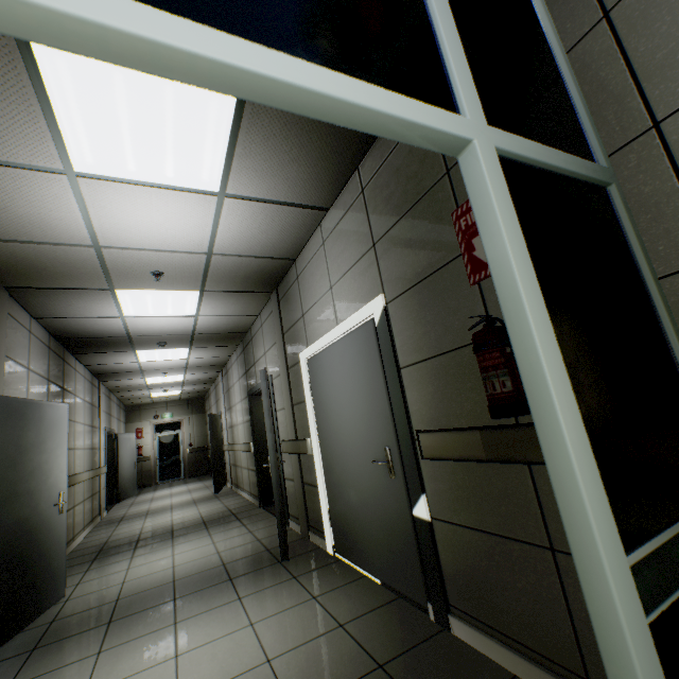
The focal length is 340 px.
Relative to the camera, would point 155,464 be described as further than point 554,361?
Yes

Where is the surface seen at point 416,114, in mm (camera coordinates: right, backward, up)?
(182, -802, 533)

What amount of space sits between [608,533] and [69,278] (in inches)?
185

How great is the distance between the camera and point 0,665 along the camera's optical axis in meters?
2.53

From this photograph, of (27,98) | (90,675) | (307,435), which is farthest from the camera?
(307,435)

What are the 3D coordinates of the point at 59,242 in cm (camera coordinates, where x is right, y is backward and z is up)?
(-252, -306, 88)

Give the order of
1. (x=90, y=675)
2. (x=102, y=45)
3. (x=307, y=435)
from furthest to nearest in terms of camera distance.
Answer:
1. (x=307, y=435)
2. (x=90, y=675)
3. (x=102, y=45)

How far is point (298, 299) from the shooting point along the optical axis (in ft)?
13.6

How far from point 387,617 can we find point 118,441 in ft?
36.3

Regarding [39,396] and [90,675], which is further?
[39,396]

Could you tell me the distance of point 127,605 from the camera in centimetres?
318

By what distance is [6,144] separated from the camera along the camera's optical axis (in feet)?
6.81

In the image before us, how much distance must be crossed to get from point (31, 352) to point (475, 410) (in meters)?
5.34

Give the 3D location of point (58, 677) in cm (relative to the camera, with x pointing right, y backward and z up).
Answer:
(-187, -227, -226)

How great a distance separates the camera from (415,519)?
7.54 ft

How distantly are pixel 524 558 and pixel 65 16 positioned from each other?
2283 mm

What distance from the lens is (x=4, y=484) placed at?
2.96 metres

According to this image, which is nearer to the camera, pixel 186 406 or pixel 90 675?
pixel 90 675

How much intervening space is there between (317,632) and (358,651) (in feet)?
1.22

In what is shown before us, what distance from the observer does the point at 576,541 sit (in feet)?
2.32

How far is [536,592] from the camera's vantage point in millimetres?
1571

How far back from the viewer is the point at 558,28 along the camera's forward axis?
1375mm

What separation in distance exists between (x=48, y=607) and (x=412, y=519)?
3.74m
